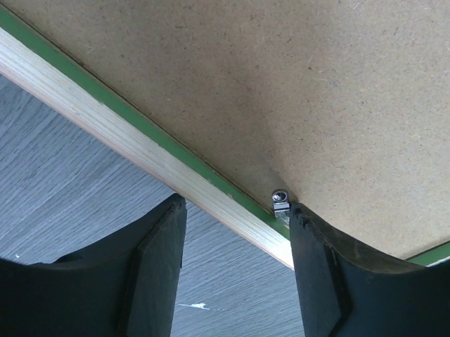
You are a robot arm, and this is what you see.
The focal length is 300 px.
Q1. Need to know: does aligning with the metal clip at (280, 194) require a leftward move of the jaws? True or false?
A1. False

